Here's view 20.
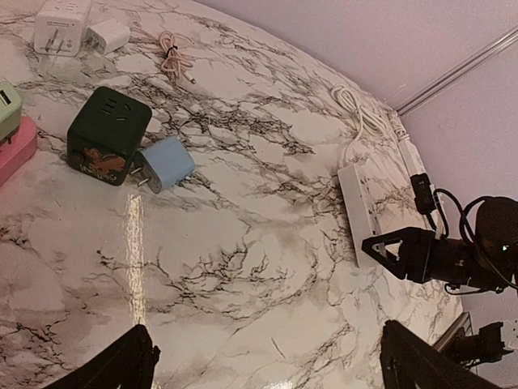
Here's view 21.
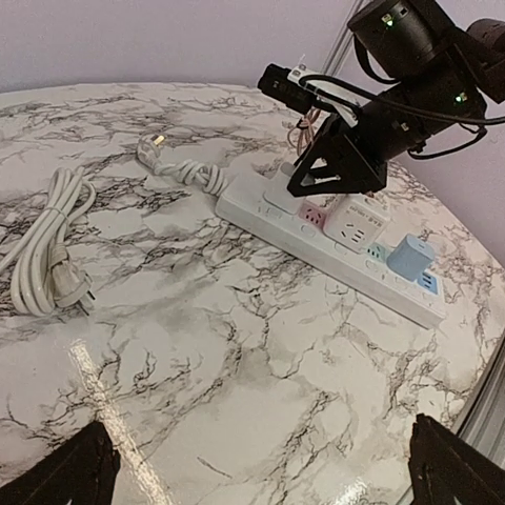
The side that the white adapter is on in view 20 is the left.
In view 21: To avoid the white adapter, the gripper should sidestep left.
